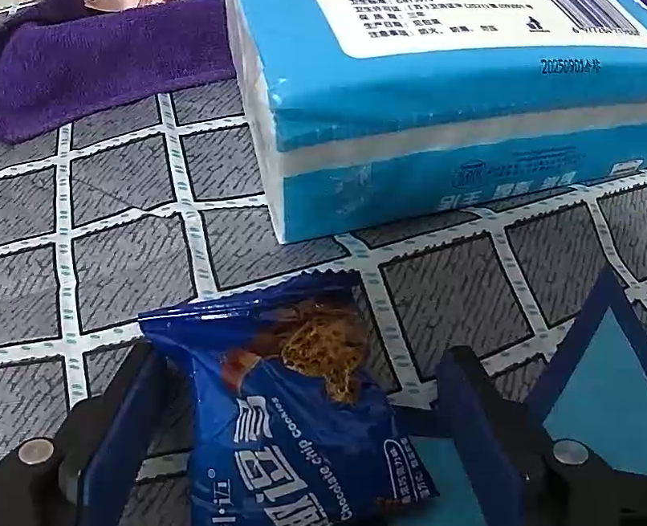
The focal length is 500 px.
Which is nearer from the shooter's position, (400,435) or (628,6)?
(400,435)

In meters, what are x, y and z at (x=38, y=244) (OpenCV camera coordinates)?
(-0.089, -0.005, 0.137)

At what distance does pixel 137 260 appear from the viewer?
135 mm

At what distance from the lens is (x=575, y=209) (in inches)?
5.94

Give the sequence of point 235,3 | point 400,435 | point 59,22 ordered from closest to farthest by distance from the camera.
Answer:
point 400,435
point 235,3
point 59,22

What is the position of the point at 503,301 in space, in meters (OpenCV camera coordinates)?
(0.051, 0.011, 0.134)

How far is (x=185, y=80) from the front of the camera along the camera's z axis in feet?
0.593

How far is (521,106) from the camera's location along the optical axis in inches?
4.72

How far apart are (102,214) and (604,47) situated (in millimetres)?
163

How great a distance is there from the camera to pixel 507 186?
0.148 m

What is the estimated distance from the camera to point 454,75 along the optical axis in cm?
10.7

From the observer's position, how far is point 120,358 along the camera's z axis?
0.392 ft

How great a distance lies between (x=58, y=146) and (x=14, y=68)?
38 millimetres

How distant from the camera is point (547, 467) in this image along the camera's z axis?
7.1 centimetres

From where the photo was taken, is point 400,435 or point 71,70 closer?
point 400,435

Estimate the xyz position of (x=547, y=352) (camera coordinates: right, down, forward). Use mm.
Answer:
(62, 26, 126)

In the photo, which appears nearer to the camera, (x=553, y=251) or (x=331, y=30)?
(x=331, y=30)

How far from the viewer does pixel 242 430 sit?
94 millimetres

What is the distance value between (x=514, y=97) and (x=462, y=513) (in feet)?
0.337

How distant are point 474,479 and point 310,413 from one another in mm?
36

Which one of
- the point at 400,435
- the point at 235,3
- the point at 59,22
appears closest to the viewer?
the point at 400,435

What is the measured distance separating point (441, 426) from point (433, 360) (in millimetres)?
18

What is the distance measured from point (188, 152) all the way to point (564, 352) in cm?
13.6
